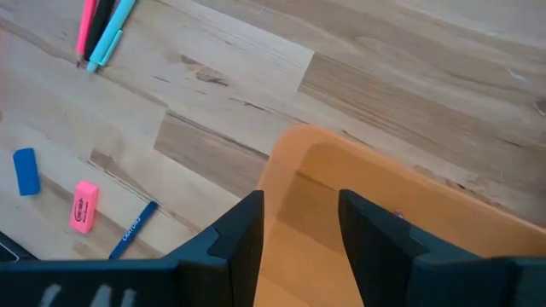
Now determine: pixel 372,63 or pixel 207,195, which is farther from the camera?
Pixel 207,195
what is distance between pixel 113,193 and pixel 127,37
About 15 cm
Let me check the distance from pixel 259,167 to pixel 372,63.
About 12 cm
Would you say pixel 259,167 or pixel 113,193 is farther from the camera?
Pixel 113,193
